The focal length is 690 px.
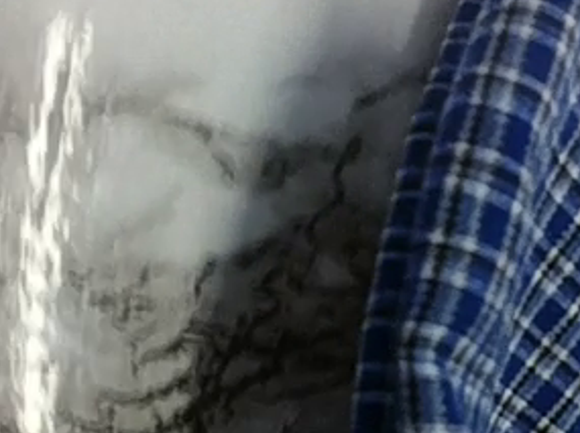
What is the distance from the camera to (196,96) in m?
0.09

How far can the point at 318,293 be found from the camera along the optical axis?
0.10 metres

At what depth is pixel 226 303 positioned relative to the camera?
0.09 m

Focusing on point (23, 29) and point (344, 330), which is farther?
point (344, 330)

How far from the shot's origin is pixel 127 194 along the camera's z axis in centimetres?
8.4

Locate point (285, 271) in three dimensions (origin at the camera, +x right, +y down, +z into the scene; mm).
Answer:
(-1, 8, 94)

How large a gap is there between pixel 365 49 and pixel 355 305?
0.126ft

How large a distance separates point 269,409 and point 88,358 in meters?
0.03

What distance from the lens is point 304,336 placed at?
96 mm

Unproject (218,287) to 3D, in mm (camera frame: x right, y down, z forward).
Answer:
(-9, 9, 90)

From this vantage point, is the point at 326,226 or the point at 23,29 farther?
the point at 326,226

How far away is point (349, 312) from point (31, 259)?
46 mm

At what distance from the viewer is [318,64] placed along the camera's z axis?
9.7cm

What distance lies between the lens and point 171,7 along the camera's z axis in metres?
0.09

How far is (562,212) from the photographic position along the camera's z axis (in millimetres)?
89

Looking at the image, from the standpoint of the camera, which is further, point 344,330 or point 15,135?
point 344,330

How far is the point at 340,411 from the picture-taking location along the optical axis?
0.321 feet

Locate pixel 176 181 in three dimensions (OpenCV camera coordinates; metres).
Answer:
(-0.015, -0.004, 0.087)

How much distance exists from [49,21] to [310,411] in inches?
2.49

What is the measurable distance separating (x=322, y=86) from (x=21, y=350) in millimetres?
54
